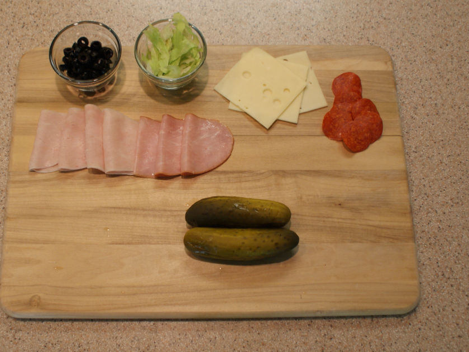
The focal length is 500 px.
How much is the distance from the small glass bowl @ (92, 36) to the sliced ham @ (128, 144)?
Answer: Around 13.4 cm, point to point.
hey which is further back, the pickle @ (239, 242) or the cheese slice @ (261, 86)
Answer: The cheese slice is the more distant one.
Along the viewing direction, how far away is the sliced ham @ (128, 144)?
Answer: Maybe 52.1 cm.
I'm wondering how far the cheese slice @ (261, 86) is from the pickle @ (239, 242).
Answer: My estimate is 18.4 cm.
